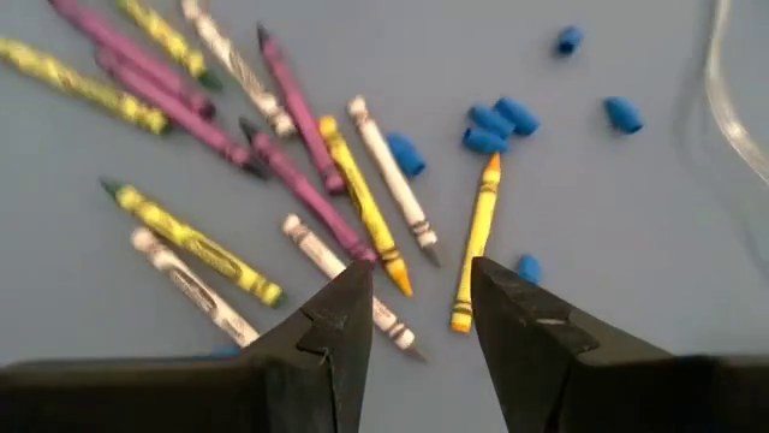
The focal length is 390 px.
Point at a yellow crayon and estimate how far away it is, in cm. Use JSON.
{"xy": [362, 196], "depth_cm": 18.1}
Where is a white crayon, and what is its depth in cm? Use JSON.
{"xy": [145, 241], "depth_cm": 16.1}
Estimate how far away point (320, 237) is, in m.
0.178
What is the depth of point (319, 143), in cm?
18.4
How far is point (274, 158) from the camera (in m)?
0.176
